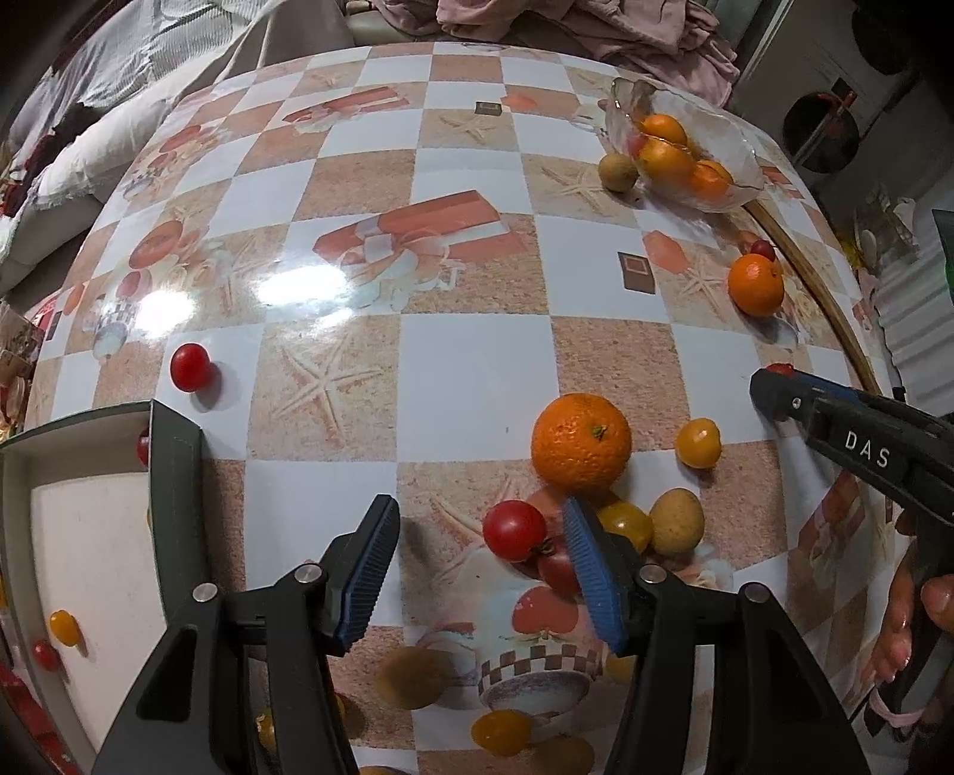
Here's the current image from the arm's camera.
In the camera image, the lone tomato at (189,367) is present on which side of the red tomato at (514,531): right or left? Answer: left
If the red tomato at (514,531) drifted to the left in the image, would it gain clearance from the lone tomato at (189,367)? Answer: no
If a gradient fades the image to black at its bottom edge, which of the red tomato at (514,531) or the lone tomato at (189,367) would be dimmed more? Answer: the red tomato
